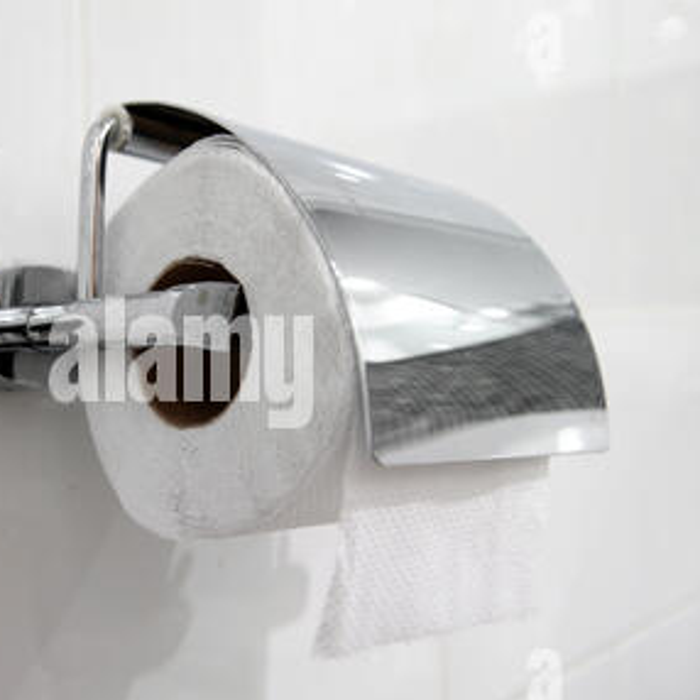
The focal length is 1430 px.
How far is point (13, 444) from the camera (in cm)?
48.2
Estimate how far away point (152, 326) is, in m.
0.390
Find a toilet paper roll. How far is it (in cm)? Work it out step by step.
Position in the image: (316, 461)
Edge pixels: (130, 201), (454, 622)
Size in the image = sqrt((454 - 130)**2 + (622 - 201)**2) = 531 px
True size ~ 14.5 cm
Distance = focal length * true size / size in the image = 1430 * 14.5 / 531 = 39.0 cm
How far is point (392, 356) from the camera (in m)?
0.355
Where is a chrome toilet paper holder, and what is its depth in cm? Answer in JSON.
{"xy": [392, 275], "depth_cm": 36.9}
